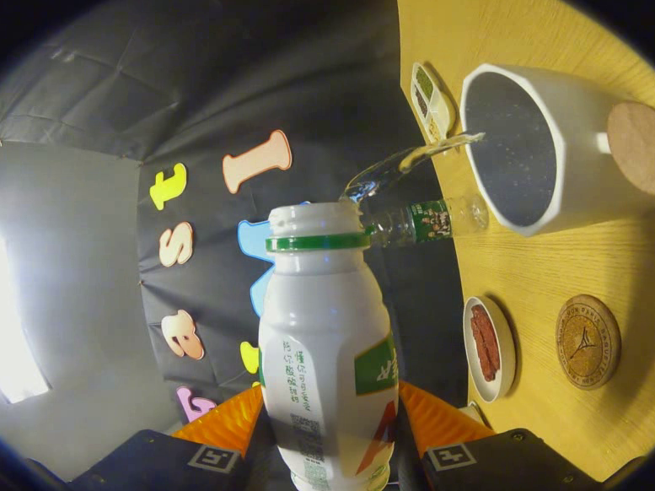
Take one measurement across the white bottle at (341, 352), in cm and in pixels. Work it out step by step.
True span ≈ 4.7 cm
Opposite edges: (261, 357), (394, 349)
Span in pixels = √((394 − 261)² + (357 − 349)²) = 133 px
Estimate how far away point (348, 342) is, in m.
0.084
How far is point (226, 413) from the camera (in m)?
0.094
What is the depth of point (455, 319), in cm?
71.4
